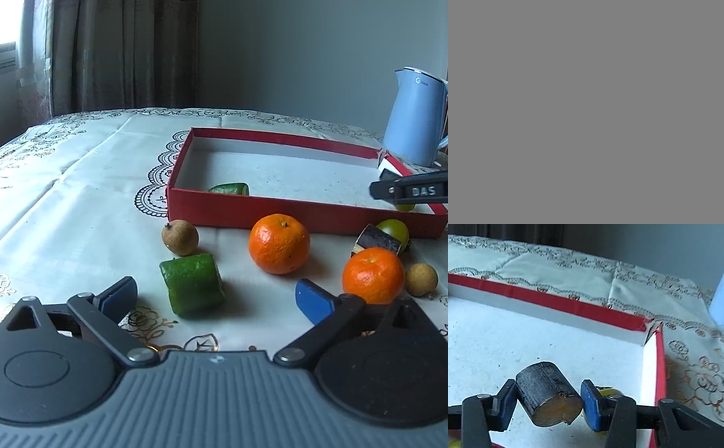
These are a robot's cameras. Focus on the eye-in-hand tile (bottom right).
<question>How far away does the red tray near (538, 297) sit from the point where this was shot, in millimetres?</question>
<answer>284 millimetres</answer>
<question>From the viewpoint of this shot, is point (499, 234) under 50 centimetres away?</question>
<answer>no</answer>
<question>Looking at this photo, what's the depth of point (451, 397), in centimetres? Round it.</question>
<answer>17 centimetres</answer>
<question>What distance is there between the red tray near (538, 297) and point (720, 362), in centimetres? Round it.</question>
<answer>26 centimetres</answer>
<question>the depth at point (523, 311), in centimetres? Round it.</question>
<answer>29 centimetres</answer>
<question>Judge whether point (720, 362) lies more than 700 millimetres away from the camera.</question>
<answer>no</answer>
